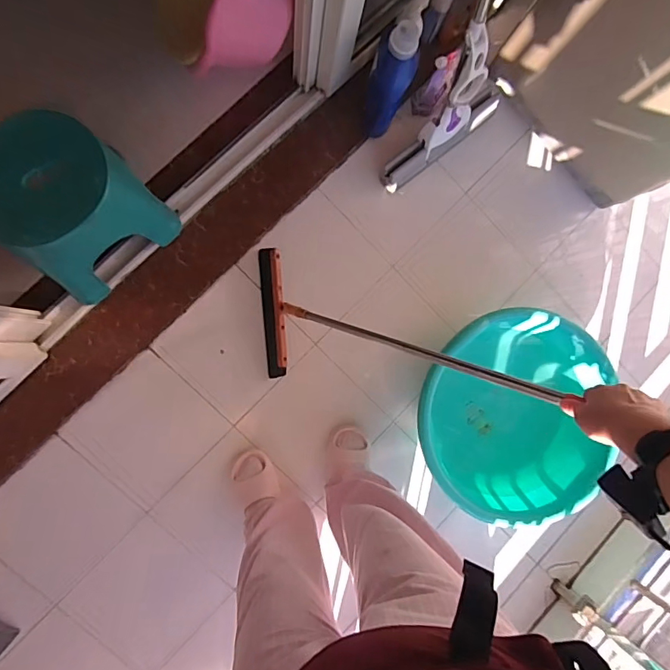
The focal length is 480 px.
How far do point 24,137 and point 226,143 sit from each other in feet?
1.497

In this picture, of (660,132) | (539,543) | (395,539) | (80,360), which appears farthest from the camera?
(539,543)

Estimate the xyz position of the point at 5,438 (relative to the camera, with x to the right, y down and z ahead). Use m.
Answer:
(-0.779, 0.248, 1.175)

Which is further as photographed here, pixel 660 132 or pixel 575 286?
pixel 575 286

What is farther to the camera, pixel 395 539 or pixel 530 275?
pixel 530 275

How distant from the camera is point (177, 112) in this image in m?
1.198

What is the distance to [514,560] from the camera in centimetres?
131.4

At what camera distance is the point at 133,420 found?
4.079 feet

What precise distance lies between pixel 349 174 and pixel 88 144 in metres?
0.623

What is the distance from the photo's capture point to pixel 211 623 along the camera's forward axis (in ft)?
4.081

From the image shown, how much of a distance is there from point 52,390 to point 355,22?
1.077 m

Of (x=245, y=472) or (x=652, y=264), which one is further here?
(x=652, y=264)

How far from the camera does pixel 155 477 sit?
1246mm

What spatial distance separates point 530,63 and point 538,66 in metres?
0.025

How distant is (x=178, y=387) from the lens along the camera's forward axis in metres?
1.258

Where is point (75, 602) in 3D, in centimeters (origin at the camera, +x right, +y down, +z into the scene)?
(-64.6, 67.1, 121.4)

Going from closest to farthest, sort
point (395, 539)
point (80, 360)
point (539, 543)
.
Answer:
point (395, 539) → point (80, 360) → point (539, 543)

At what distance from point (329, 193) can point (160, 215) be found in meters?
0.427

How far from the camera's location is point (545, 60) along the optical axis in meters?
1.100

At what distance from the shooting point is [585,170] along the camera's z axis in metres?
1.291

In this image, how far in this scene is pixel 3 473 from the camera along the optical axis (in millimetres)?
1182

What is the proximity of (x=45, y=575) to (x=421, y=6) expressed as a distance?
1631mm

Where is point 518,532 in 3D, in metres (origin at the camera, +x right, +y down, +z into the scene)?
(0.531, 0.570, 1.328)
